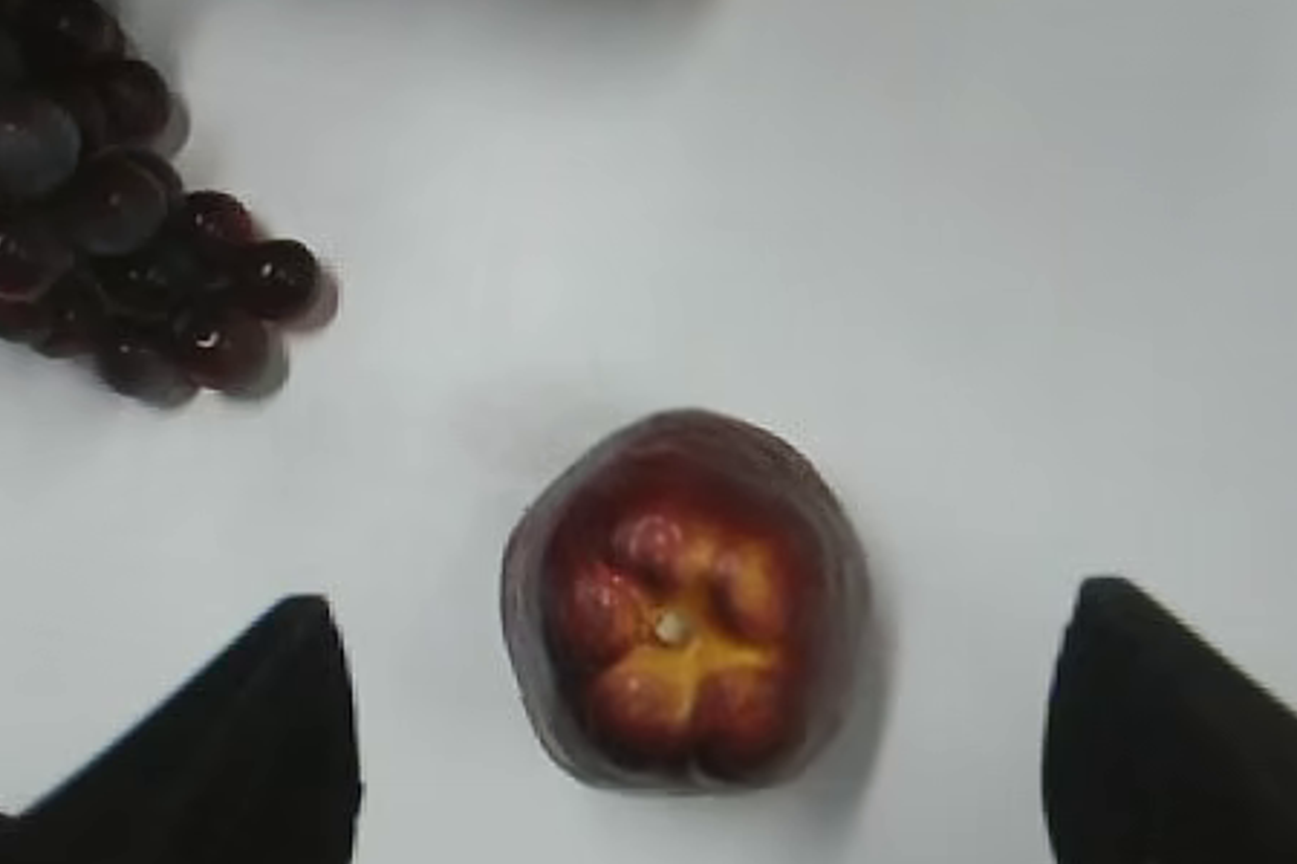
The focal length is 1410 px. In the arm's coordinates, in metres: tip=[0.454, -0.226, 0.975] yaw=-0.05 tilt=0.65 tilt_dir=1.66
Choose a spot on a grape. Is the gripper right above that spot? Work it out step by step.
Grape: pixel (7, 131)
Where the gripper would land: (762, 717)
Gap right in the picture ≈ -0.128 m
Gap up in the picture ≈ 0.100 m
Picture right, in the arm's axes = (cos(yaw), sin(yaw)) = (cos(-0.05), sin(-0.05)) = (0.999, -0.050)
Picture up, in the arm's axes = (-sin(yaw), cos(yaw)) = (0.050, 0.999)
Move = gap right * picture right + gap up * picture up = -0.128 * (0.999, -0.050) + 0.100 * (0.050, 0.999) = (-0.123, 0.106) m
Target = tip + move = (0.454, -0.226) + (-0.123, 0.106) = (0.331, -0.120) m
Length of the move = sqrt((-0.123)^2 + 0.106^2) = 0.162 m
Lined up (within 0.02 m)? 0.162 >= 0.02, so no
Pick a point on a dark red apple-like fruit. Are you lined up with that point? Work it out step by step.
Dark red apple-like fruit: pixel (686, 599)
Where the gripper would land: (762, 717)
Gap right in the picture ≈ -0.012 m
Gap up in the picture ≈ 0.018 m
Picture right, in the arm's axes = (cos(yaw), sin(yaw)) = (cos(-0.05), sin(-0.05)) = (0.999, -0.050)
Picture up, in the arm's axes = (-sin(yaw), cos(yaw)) = (0.050, 0.999)
Move = gap right * picture right + gap up * picture up = -0.012 * (0.999, -0.050) + 0.018 * (0.050, 0.999) = (-0.011, 0.019) m
Target = tip + move = (0.454, -0.226) + (-0.011, 0.019) = (0.443, -0.207) m
Length of the move = sqrt((-0.011)^2 + 0.019^2) = 0.022 m
Lined up (within 0.02 m)? 0.022 >= 0.02, so no
